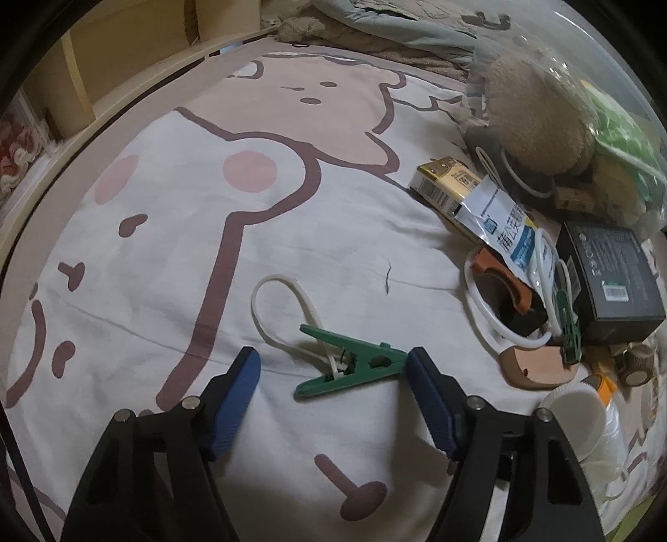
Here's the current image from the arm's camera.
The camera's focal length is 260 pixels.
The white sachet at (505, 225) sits 13.8 centimeters from the camera.
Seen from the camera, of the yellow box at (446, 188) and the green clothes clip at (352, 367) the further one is the yellow box.
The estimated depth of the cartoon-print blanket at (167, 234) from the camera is 12.9 centimeters.
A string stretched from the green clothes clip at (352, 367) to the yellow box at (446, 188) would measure 14.0 centimeters.
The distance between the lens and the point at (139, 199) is 13.4 centimeters.
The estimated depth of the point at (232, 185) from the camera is 15.6 centimeters.
